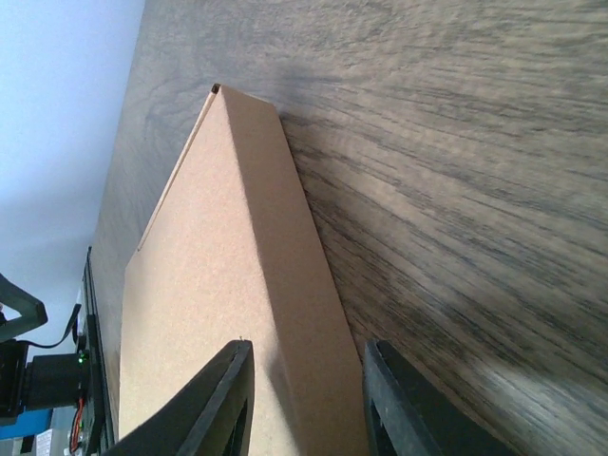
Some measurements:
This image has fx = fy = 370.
Tell me the along-axis distance from the gripper's tips to the box at (226, 266). [cm] Leave out the unit.

3.8

Verify: TCP axis passes within 1 cm of the box at (226, 266). Answer yes or no.

No

